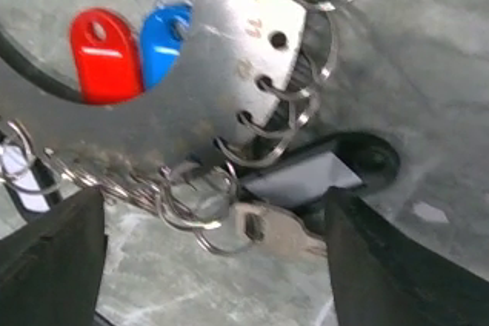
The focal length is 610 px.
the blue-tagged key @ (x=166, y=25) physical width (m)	0.011
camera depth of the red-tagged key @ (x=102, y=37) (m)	0.166
